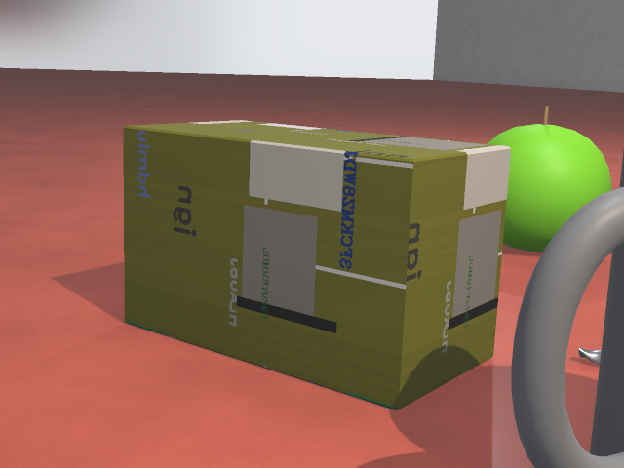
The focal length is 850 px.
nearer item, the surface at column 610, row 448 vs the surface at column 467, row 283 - The surface at column 610, row 448.
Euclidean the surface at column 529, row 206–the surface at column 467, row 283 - 189 millimeters.
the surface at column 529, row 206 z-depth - 460 millimeters.
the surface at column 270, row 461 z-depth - 226 millimeters.
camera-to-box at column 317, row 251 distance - 272 millimeters.
